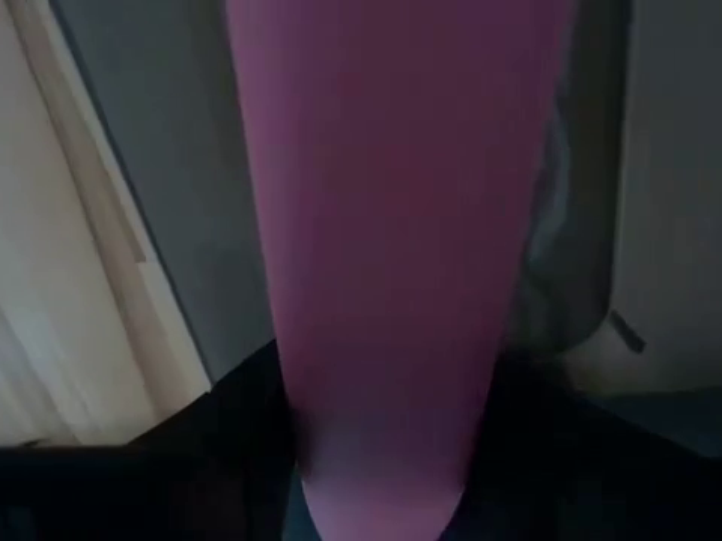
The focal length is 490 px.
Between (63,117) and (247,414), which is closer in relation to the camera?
(247,414)

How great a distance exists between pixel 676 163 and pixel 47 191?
23.3 cm

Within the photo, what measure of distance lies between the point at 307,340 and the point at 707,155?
17.8 centimetres

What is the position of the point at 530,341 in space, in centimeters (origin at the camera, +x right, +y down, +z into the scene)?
(7.1, 3.0, 20.6)

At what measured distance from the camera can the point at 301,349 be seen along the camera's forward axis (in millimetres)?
69

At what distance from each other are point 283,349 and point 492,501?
0.05m

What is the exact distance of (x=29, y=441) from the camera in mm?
241

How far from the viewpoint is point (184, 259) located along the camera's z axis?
0.635 feet

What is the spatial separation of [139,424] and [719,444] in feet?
0.88

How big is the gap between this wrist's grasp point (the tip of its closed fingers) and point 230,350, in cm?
12.4

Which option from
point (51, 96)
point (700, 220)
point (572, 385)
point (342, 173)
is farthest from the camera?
point (572, 385)

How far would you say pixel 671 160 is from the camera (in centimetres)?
17.8

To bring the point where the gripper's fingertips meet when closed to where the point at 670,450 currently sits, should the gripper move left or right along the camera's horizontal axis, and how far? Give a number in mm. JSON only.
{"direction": "right", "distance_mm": 33}

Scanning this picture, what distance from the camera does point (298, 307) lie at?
64 millimetres

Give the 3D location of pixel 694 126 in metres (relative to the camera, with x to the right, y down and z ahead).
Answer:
(0.115, -0.050, 0.172)

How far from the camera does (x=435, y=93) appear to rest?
48 mm

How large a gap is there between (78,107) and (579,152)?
0.577 feet

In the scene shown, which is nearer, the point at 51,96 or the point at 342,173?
the point at 342,173

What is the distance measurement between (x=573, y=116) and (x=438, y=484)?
5.26 inches

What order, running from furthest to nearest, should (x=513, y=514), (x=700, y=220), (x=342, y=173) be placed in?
(x=700, y=220)
(x=513, y=514)
(x=342, y=173)

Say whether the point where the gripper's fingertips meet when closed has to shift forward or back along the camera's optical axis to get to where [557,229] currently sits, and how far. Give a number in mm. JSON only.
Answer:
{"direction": "forward", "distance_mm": 74}

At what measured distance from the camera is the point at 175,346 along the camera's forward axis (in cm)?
21.4

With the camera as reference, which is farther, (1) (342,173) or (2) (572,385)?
(2) (572,385)

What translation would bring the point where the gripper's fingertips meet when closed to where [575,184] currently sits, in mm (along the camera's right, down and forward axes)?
(71, -51, 68)

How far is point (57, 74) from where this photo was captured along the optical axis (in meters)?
0.16

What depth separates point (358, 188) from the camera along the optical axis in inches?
2.12

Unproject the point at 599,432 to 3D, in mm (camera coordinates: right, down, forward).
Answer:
(31, 21, 65)
